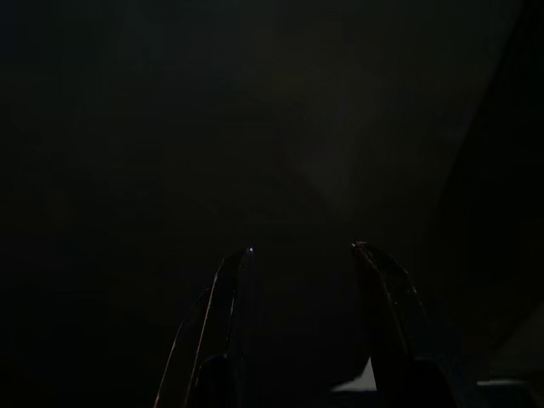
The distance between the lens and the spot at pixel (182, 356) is 0.070 m.
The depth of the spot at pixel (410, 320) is 0.073 m.
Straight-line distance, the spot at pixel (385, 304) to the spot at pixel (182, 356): 0.046 m.
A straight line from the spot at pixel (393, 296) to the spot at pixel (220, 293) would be 0.041 m long.
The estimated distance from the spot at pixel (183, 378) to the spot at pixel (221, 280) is 0.026 m.
